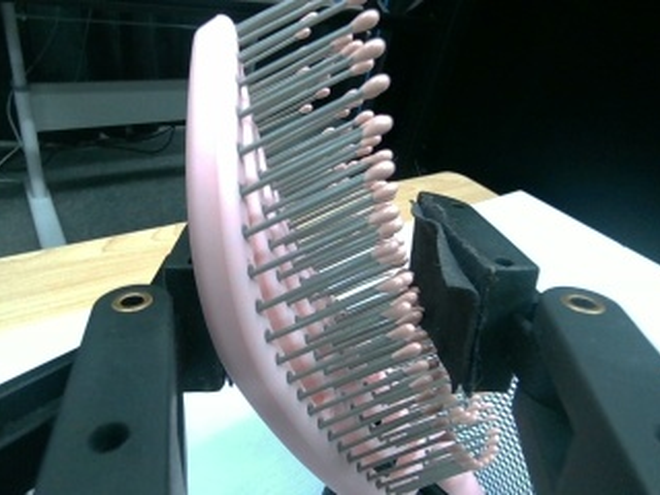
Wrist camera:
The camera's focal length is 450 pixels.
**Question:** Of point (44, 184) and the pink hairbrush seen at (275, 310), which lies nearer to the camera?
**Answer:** pink hairbrush seen at (275, 310)

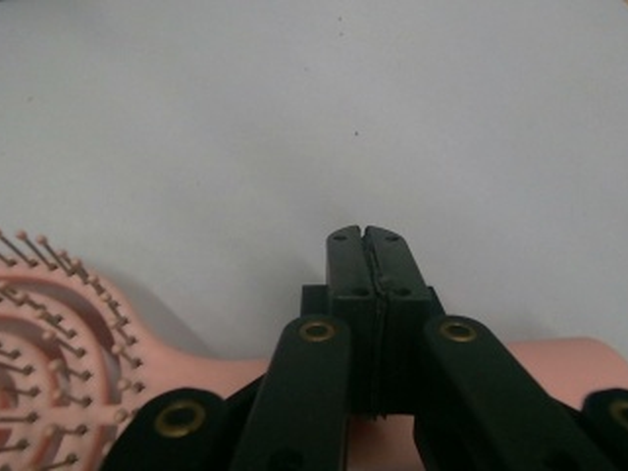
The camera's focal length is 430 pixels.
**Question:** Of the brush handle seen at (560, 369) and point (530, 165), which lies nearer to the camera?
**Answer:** brush handle seen at (560, 369)

